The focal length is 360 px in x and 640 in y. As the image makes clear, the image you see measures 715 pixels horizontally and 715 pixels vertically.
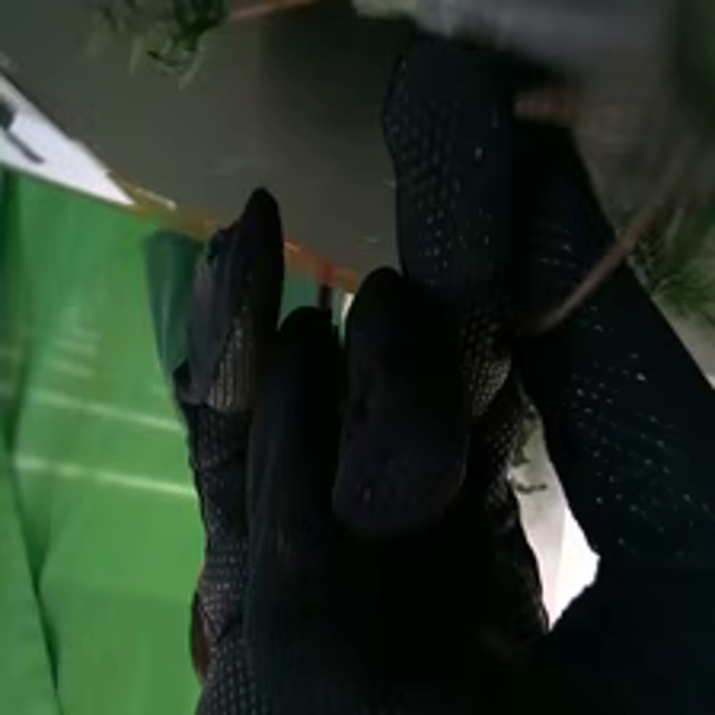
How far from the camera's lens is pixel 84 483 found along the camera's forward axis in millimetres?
1148

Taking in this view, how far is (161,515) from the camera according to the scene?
1.308 m

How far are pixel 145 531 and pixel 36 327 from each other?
19.71 inches

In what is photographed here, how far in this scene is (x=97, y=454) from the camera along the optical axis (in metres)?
1.147

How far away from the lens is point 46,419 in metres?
1.090

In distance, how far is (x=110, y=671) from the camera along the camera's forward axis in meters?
1.294

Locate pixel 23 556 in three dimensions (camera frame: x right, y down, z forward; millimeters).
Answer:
(-1061, 358, 1128)

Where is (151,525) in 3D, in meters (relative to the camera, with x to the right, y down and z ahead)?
(-0.758, 0.347, 1.298)

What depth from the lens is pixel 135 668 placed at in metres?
1.328

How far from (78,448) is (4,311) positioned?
29.1cm

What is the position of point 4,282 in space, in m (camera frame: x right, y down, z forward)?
(-1.038, -0.119, 1.045)

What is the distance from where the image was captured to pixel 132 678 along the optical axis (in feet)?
4.343

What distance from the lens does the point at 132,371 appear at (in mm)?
1157

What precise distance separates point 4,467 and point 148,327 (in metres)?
0.455

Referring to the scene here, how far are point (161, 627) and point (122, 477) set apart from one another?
398mm

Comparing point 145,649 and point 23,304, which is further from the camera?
point 145,649

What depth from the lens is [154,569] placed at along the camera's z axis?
132.7 centimetres

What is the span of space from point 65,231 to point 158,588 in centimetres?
76.0

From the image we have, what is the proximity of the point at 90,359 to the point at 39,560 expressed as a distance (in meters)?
0.415
